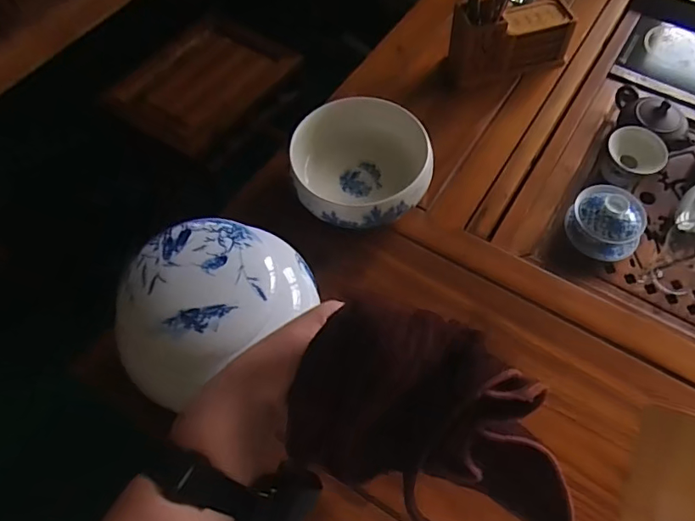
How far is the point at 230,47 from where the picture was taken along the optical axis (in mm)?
1392

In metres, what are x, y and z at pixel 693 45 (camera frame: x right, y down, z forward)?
(0.631, -0.394, 0.864)

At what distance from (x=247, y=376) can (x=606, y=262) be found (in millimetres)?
543

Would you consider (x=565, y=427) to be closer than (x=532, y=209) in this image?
Yes

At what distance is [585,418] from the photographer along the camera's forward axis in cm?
54.6

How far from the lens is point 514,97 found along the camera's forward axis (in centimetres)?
78.7

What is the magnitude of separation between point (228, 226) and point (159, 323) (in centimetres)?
11.2

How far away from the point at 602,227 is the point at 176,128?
104.7cm

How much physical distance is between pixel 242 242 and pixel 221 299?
0.062 meters

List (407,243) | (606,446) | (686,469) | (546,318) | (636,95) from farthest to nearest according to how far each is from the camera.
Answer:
(636,95) → (407,243) → (546,318) → (606,446) → (686,469)

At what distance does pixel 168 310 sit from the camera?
17.86 inches

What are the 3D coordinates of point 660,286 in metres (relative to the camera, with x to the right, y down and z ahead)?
(0.432, 0.036, 0.660)

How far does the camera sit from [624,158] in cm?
73.0

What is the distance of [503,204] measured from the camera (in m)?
0.705

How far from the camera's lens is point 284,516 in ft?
1.185

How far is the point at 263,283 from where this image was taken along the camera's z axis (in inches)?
18.95

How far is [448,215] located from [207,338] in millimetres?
389

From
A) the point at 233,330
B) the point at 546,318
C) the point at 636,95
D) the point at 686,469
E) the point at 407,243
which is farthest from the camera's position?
the point at 636,95

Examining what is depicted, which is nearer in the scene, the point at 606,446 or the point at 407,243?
the point at 606,446

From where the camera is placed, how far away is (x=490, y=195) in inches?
27.95

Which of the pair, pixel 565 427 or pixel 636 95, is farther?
pixel 636 95

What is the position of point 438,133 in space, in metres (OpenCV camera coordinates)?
(0.139, -0.194, 0.762)

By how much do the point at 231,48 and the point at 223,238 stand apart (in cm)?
106.9
